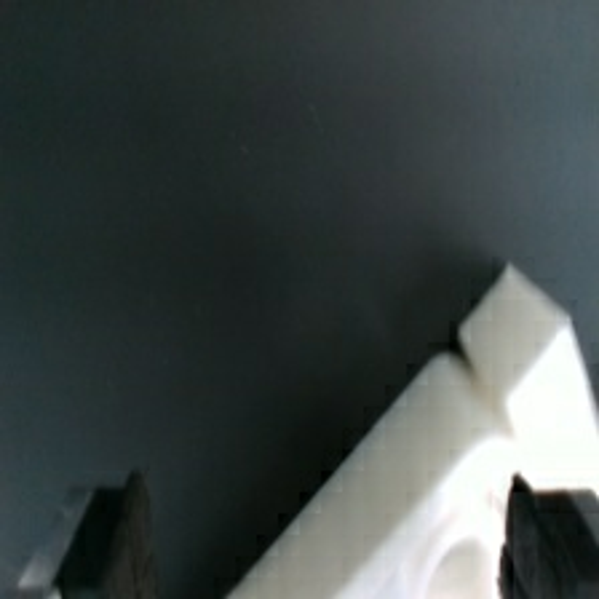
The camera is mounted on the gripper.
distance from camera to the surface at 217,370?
around 13.9 cm

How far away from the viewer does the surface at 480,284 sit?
around 14.2 cm

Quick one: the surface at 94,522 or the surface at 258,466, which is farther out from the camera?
the surface at 258,466

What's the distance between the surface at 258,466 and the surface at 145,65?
around 8.0 cm

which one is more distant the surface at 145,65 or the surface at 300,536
the surface at 300,536

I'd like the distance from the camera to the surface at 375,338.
around 14.2 cm

